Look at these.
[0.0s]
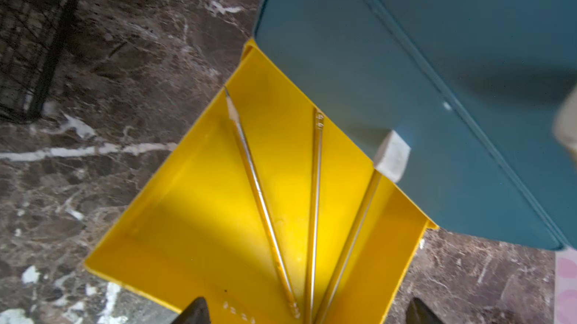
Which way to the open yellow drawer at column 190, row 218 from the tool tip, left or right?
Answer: Left
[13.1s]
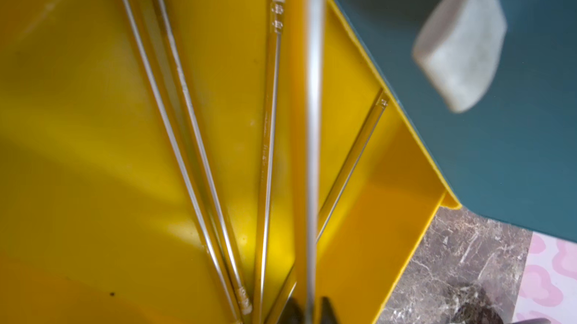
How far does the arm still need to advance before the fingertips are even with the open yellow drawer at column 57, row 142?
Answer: 3.5 cm
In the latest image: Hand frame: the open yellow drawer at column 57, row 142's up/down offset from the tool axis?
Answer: 5.2 cm up
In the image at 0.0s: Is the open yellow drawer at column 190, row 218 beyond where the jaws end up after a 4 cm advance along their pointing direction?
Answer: Yes
